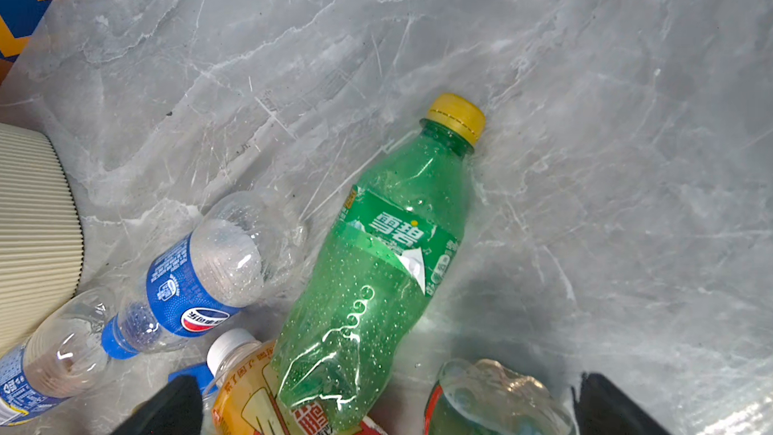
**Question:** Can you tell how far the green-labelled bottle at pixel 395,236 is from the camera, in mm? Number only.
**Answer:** 174

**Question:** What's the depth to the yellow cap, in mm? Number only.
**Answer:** 193

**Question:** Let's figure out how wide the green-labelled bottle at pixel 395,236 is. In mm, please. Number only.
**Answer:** 57

